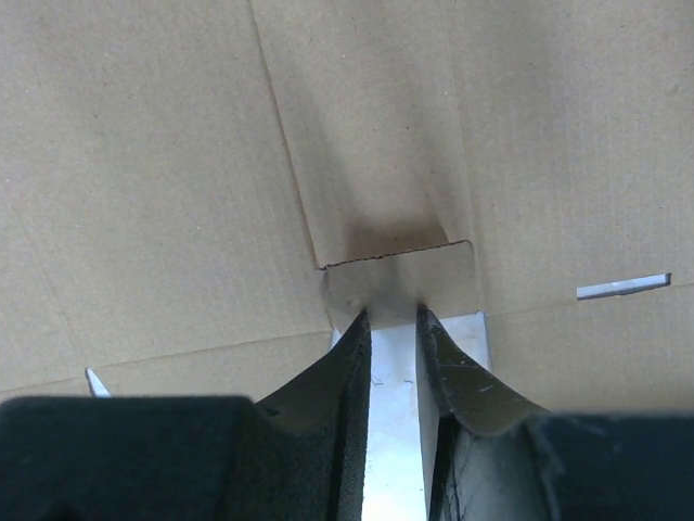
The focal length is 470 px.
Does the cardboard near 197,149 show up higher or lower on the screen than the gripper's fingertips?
higher
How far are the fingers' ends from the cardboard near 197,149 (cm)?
8.0
